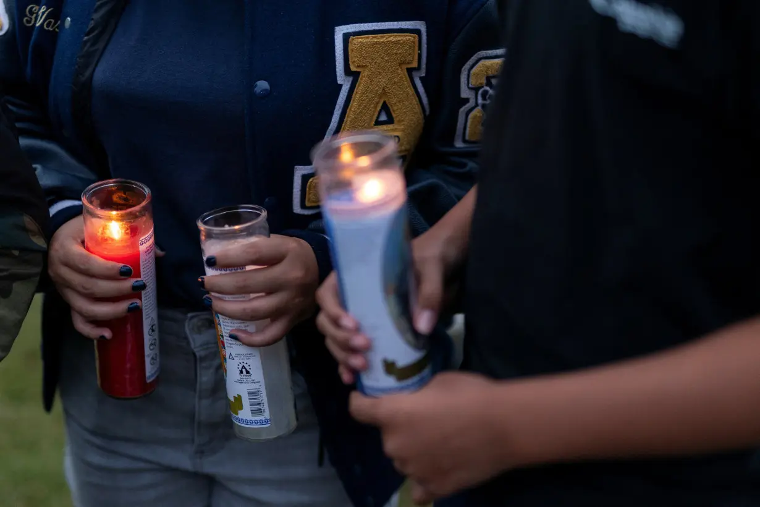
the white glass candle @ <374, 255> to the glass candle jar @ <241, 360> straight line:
11.5 in
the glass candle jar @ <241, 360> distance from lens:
45.5 in
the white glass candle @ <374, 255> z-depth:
35.7 in
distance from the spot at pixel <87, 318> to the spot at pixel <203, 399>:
6.3 in
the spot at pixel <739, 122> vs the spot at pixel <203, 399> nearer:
The spot at pixel <739, 122>
